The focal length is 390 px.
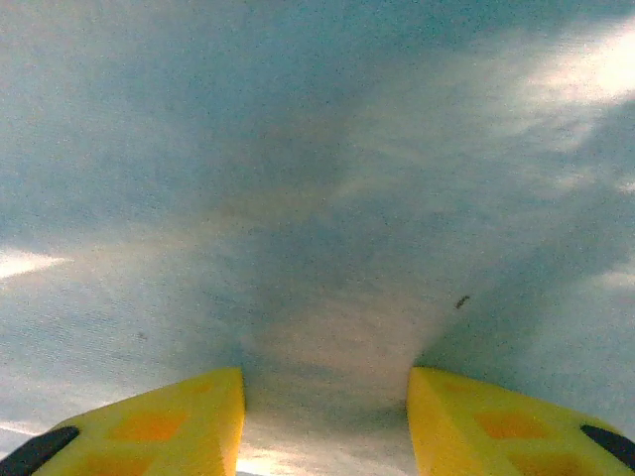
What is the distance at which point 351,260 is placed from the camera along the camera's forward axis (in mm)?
79

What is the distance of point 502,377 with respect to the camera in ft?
0.292

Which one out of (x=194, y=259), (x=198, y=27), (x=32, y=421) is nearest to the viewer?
(x=198, y=27)

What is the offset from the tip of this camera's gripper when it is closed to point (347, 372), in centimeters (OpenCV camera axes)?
(0.6, -0.2, 0.5)

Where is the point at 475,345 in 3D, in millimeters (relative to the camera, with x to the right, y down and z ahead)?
(35, 23, 85)

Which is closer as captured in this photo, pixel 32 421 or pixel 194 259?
pixel 194 259

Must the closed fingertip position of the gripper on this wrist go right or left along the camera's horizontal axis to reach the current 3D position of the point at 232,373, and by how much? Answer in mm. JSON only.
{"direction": "left", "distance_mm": 21}

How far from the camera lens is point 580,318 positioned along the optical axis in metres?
0.077

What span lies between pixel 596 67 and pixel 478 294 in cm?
4.3

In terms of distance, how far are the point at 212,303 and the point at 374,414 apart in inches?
2.04

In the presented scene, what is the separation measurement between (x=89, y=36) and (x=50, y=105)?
0.056 feet

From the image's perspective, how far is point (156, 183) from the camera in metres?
0.077

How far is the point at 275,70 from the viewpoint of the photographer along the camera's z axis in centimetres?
6.2

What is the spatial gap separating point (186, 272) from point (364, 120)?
0.053 meters

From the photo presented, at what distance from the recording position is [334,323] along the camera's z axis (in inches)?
3.52

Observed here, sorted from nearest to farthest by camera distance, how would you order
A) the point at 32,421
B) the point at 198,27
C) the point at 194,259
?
the point at 198,27 → the point at 194,259 → the point at 32,421

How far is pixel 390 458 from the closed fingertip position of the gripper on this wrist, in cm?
4.0

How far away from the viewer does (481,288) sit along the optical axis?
77mm

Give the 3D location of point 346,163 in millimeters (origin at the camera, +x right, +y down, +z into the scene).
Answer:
(5, -14, 68)

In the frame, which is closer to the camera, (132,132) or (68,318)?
(132,132)

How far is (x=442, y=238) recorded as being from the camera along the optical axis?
0.073 meters

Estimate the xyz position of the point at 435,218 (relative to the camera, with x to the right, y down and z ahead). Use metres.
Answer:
(0.021, -0.004, 0.071)

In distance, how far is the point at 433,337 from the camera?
0.284 feet

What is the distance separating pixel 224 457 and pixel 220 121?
6.6 centimetres

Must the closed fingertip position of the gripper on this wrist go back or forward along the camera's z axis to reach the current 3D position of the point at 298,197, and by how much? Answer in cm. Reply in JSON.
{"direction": "back", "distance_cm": 1.9}

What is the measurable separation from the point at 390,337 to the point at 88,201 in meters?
0.073
